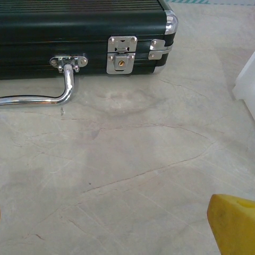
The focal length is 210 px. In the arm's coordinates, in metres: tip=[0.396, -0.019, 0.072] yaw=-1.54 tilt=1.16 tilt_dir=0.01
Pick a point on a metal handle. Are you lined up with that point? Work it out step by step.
Metal handle: pixel (14, 98)
Going straight down, the gripper lands at: (99, 236)
Gap right in the image ≈ -0.080 m
Gap up in the image ≈ 0.114 m
Image right, in the arm's axes = (cos(yaw), sin(yaw)) = (cos(-1.54), sin(-1.54)) = (0.031, -1.000)
Image up, in the arm's axes = (-sin(yaw), cos(yaw)) = (1.000, 0.031)
Move = gap right · image right + gap up · image up = -0.080 · (0.031, -1.000) + 0.114 · (1.000, 0.031) = (0.112, 0.084) m
Goal = tip + move = (0.396, -0.019) + (0.112, 0.084) = (0.508, 0.065) m
Distance to move = √(0.112² + 0.084²) = 0.140 m
Lined up (within 0.02 m)? 0.140 ≥ 0.02, so no
